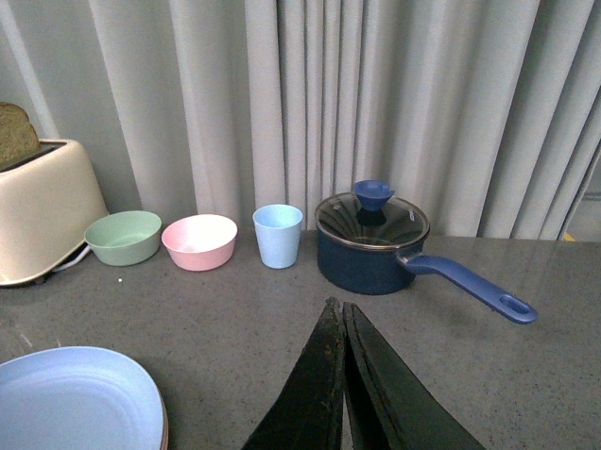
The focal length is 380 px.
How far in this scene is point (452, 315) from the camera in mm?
506

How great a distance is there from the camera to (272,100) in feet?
1.890

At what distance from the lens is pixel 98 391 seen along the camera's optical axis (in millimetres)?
378

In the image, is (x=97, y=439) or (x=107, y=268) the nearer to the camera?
(x=97, y=439)

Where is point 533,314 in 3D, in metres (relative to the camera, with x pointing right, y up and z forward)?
(0.226, -0.087, 0.360)

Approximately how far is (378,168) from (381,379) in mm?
618

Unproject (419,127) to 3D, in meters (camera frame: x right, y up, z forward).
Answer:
(0.188, 0.155, 0.598)

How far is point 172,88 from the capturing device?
2.031 ft

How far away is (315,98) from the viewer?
56.9cm

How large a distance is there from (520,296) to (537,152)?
234mm

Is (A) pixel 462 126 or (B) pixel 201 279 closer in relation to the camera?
(B) pixel 201 279

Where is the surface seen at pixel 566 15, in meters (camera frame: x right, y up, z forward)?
(0.351, 0.277, 0.496)

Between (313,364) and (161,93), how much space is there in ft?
2.114

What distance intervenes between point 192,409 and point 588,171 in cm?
68.2

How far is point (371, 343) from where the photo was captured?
80 millimetres

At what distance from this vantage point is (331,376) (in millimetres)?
70

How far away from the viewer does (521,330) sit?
48.2 centimetres

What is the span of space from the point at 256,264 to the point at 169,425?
11.23 inches

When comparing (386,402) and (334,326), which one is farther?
(334,326)

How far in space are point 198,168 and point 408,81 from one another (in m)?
0.371

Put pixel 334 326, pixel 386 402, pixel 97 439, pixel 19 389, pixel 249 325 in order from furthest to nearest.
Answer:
1. pixel 249 325
2. pixel 19 389
3. pixel 97 439
4. pixel 334 326
5. pixel 386 402

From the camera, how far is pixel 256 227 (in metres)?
0.566

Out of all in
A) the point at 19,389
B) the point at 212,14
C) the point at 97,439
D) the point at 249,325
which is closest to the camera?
the point at 97,439
